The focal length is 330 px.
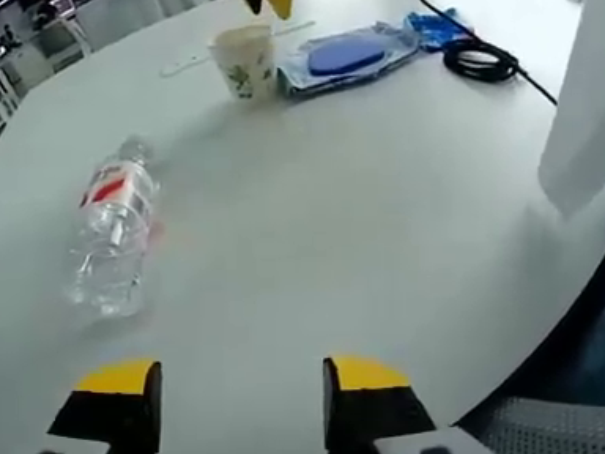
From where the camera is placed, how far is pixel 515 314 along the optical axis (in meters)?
0.17

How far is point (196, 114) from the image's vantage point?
37.0 centimetres

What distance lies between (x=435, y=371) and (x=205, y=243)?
180 mm

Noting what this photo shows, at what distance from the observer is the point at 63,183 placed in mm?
332

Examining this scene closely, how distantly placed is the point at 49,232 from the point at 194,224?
181 millimetres

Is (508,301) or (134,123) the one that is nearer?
(508,301)

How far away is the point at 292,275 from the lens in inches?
8.40

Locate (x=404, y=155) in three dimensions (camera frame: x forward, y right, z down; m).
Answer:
(0.271, 0.088, -0.059)

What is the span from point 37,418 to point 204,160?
27.4 cm

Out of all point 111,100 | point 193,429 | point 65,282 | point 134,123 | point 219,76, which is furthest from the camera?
point 111,100

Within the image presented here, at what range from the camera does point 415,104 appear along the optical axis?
316 millimetres

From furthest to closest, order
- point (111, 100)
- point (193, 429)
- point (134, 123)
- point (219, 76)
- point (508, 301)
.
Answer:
point (111, 100), point (219, 76), point (134, 123), point (508, 301), point (193, 429)

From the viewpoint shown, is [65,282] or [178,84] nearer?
[65,282]

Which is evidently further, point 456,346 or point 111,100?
point 111,100

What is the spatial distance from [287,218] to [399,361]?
129mm

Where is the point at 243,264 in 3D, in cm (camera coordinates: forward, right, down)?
(22.3, -4.0, 2.5)

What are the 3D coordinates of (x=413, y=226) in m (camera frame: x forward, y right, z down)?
(0.224, 0.078, 0.000)

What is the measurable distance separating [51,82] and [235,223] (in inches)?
37.76

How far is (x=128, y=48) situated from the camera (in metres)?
0.71

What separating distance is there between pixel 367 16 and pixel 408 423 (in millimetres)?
641

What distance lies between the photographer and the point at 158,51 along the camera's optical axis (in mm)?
605

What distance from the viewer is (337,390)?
9.2 cm

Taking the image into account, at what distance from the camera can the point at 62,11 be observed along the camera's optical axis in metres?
2.12
